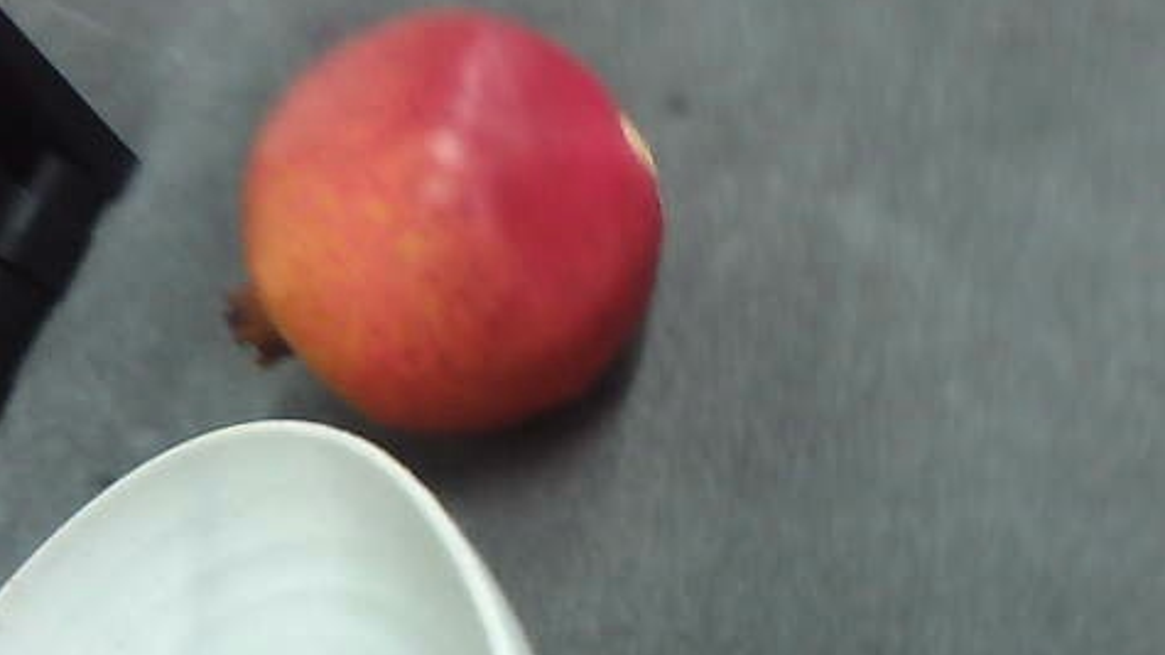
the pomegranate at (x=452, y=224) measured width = 7.9cm
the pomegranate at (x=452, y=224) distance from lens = 18.8cm
